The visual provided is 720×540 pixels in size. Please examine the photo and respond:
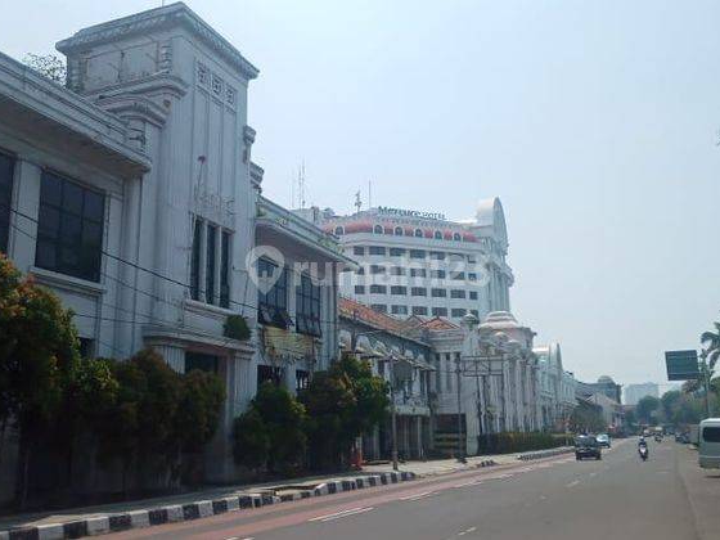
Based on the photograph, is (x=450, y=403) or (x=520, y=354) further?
(x=520, y=354)

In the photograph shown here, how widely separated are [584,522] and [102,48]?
2346cm

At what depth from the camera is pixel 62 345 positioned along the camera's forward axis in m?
17.0

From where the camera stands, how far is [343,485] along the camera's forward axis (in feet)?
90.9

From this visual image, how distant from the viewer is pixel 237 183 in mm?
30377

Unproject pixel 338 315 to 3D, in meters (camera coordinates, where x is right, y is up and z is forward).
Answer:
(-1.08, -2.33, 39.86)

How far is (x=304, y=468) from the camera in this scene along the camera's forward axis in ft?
111

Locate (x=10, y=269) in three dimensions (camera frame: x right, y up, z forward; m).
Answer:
(-7.27, 0.01, 16.37)

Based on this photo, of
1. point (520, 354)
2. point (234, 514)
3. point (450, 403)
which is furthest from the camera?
point (520, 354)

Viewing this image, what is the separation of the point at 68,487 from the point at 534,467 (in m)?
26.6

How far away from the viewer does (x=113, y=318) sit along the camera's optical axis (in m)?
23.9

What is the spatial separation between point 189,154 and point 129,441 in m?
11.2

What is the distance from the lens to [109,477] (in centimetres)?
2306

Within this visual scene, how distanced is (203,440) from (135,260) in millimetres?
6106

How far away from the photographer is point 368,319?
4706cm

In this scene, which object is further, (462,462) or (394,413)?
(462,462)

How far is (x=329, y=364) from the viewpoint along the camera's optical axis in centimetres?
3661

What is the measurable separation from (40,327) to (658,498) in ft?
51.1

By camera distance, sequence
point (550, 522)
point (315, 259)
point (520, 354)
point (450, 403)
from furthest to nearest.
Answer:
point (520, 354) → point (450, 403) → point (315, 259) → point (550, 522)

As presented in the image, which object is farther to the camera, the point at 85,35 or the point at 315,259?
the point at 315,259

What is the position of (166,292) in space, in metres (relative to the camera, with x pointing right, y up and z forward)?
(-6.29, -0.73, 25.47)

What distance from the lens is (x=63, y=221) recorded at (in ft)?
74.0

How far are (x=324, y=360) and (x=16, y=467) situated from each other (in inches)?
745
